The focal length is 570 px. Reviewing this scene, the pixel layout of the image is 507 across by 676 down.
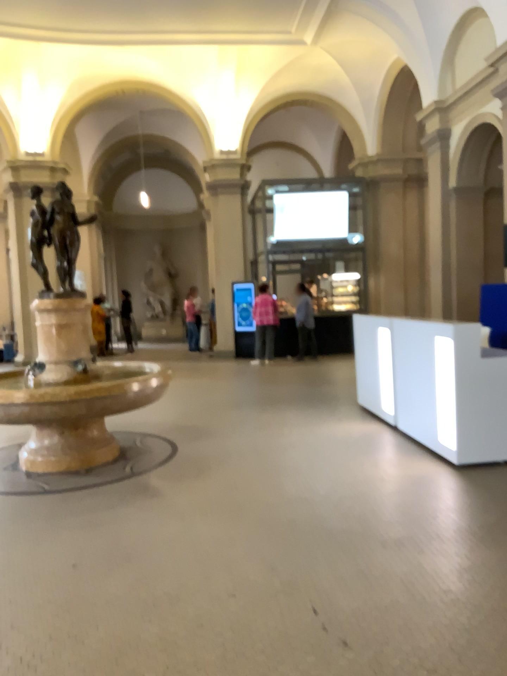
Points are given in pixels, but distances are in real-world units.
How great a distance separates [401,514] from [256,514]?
942mm

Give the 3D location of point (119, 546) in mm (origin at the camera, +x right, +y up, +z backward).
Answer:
(-799, -1240, -3354)

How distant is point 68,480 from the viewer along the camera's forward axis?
453 centimetres

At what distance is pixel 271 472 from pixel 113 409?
4.57 ft

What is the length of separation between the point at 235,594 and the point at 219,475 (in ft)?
6.13

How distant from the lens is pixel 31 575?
305cm

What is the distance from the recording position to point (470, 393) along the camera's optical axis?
4465 mm

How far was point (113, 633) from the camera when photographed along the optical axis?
248 cm

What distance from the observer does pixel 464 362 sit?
4445 mm

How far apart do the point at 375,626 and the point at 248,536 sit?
3.71 feet

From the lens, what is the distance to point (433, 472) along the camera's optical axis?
448cm

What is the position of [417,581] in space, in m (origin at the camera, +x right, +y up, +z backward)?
(0.81, -1.21, -2.83)

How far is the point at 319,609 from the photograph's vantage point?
260 cm

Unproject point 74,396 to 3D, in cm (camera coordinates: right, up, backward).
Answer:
(-149, -50, -471)

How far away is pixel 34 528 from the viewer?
12.1ft

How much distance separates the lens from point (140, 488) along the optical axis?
4.37 metres
